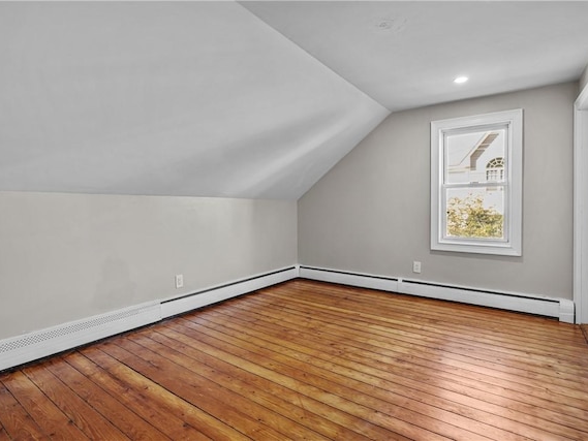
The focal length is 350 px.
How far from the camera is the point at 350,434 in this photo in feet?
5.51

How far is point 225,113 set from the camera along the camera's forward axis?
8.71ft

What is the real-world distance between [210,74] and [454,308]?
324cm

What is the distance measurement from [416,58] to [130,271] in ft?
9.67

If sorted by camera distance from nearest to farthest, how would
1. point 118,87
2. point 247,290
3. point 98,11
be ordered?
point 98,11, point 118,87, point 247,290

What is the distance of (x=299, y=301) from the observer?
3.98 m

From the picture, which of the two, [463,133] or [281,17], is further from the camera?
[463,133]

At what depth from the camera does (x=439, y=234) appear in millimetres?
3966

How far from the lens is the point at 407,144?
163 inches

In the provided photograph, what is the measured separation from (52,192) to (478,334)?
357 centimetres

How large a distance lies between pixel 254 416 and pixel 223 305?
2075 millimetres

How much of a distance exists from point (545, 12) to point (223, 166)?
8.57 ft

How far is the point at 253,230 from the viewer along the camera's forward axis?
4438 mm

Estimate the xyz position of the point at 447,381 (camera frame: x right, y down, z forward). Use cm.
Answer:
(95, 100, 218)

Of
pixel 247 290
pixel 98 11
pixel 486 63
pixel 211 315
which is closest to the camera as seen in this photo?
pixel 98 11

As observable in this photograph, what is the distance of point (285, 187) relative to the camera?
180 inches

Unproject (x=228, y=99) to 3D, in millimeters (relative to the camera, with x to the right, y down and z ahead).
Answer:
(-480, -889, 2545)

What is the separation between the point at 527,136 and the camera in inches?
135

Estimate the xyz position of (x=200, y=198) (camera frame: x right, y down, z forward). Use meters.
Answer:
(-1.00, -0.23, 3.72)

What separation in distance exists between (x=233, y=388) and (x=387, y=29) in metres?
2.44

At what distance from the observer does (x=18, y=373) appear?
2.25m

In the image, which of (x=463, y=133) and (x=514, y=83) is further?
(x=463, y=133)
